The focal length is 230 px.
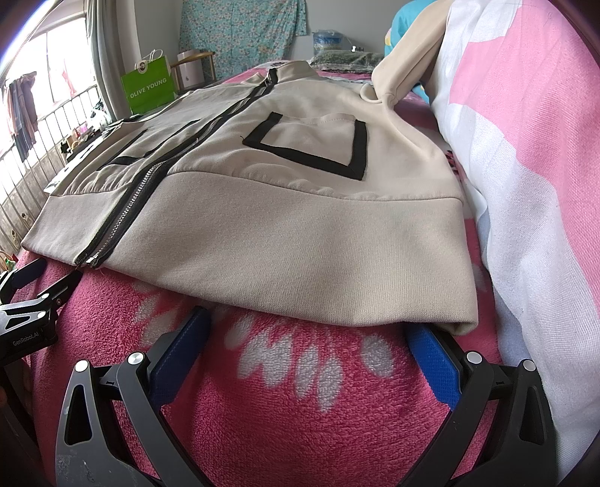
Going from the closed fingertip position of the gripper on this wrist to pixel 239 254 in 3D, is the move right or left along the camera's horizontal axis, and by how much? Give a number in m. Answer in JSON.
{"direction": "left", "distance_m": 0.029}

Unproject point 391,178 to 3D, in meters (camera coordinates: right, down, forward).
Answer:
(0.060, -0.047, 0.150)

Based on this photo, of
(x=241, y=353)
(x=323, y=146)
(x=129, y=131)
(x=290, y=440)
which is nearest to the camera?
(x=290, y=440)

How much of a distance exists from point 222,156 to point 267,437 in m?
0.158

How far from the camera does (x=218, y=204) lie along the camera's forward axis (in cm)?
11.5

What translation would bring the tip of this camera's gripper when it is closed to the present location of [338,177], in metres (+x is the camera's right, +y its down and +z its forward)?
(0.023, -0.085, 0.028)

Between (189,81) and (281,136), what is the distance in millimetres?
2412

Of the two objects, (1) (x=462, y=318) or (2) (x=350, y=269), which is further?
(2) (x=350, y=269)

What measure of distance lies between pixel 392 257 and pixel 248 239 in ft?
0.214

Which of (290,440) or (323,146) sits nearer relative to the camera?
(290,440)

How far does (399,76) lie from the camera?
18.9 centimetres

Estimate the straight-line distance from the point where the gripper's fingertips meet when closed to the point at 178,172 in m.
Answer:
0.121

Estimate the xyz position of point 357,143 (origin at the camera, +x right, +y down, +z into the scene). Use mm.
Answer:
(47, -93, 192)

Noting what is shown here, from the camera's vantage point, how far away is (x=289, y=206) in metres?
0.121

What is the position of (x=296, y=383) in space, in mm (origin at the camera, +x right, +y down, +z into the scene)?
(-3, 54, 80)

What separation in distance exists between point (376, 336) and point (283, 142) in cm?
16.6

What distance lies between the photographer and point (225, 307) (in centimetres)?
10.1

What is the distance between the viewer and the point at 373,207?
0.411ft

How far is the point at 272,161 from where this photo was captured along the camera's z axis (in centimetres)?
14.9

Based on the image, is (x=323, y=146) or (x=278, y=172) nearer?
(x=278, y=172)

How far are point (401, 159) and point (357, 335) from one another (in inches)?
5.47

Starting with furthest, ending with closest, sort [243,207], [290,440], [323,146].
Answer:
1. [323,146]
2. [243,207]
3. [290,440]

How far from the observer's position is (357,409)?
7.2cm

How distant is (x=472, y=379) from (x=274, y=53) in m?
2.376

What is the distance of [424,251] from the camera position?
9.7cm

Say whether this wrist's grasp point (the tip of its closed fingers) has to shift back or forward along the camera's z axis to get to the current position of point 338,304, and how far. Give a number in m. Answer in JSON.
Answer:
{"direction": "back", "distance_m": 0.042}

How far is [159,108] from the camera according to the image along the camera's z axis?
2.062ft
